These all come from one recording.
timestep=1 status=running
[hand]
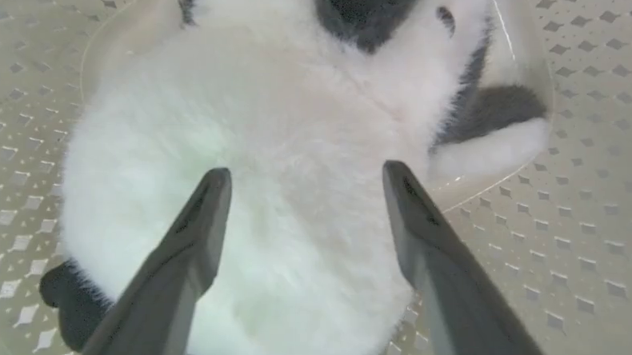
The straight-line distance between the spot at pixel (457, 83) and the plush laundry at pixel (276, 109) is seven centimetres.
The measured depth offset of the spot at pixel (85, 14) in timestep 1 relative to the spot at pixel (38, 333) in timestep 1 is five centimetres.
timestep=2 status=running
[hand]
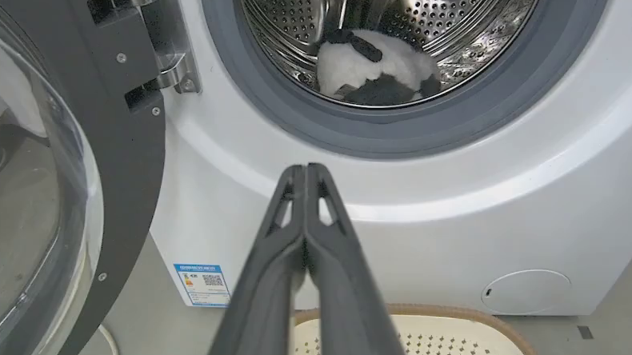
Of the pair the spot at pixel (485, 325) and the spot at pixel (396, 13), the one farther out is the spot at pixel (396, 13).
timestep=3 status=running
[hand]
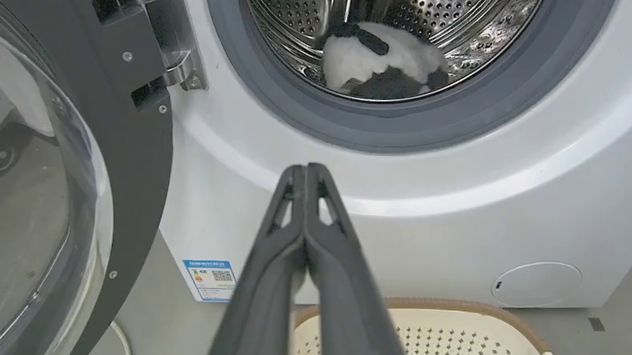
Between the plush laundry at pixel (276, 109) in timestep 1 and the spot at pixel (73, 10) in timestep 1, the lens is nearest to the plush laundry at pixel (276, 109) in timestep 1.
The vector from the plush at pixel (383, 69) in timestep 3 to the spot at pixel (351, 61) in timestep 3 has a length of five centimetres.
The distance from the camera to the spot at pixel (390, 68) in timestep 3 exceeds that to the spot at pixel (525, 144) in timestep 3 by ten centimetres.
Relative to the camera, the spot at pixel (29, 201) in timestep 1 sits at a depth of sixteen centimetres.
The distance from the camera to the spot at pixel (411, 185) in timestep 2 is forty-six centimetres.
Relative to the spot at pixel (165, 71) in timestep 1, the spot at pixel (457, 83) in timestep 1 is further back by three centimetres.
